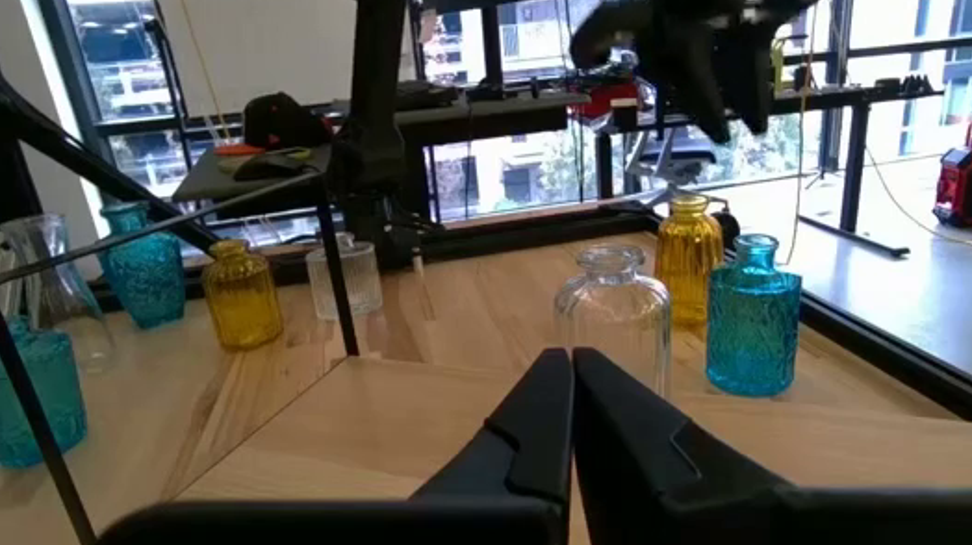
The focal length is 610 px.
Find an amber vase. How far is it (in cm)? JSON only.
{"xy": [236, 278], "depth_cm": 56.2}
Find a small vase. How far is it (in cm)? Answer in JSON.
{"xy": [141, 262], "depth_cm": 61.6}
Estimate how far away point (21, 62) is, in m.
2.64
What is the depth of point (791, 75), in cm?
276.0
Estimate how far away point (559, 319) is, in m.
0.32
